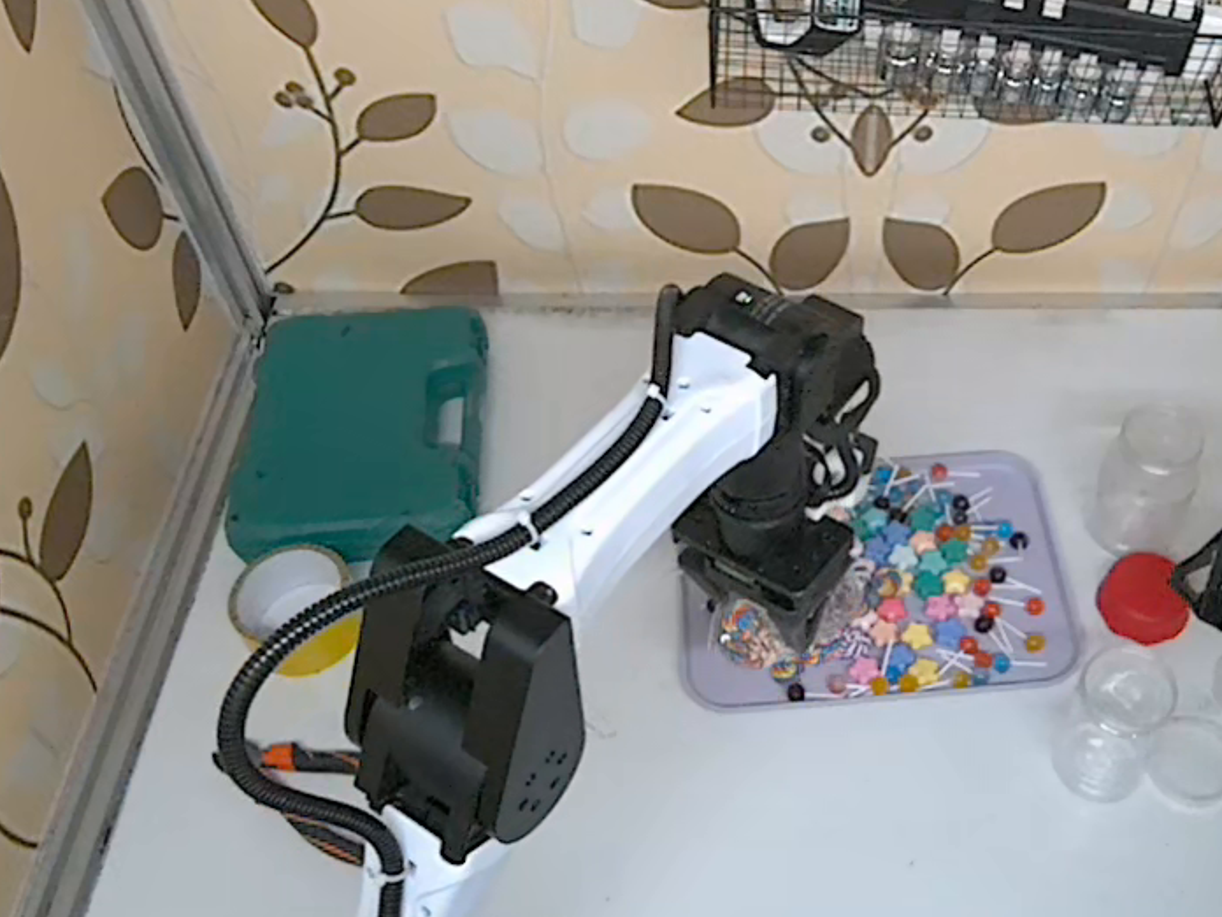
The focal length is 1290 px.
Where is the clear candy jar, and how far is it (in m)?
(1147, 478), 0.975 m
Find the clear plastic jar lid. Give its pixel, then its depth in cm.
(1191, 758), 95.0 cm
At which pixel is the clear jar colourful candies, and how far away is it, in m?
(1128, 693), 0.861 m
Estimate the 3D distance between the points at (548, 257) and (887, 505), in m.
0.42
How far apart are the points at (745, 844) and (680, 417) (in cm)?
40.7
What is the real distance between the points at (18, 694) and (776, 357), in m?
0.62
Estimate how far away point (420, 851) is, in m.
0.58
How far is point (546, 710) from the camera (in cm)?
55.2
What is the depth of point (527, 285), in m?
1.24
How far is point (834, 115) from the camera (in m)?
1.11
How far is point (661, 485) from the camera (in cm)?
60.5
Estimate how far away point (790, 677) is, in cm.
97.4
